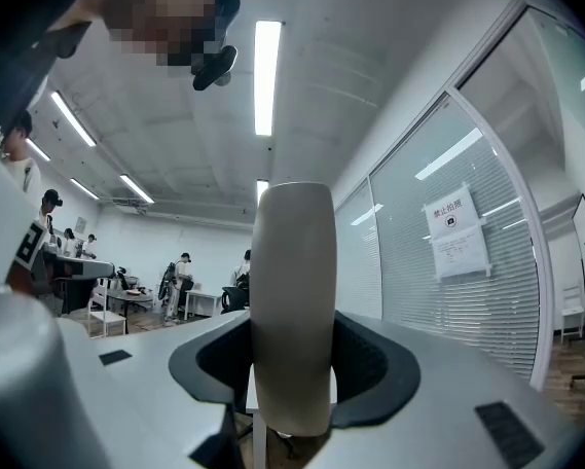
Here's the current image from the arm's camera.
1. Does this frame include the handset?
yep
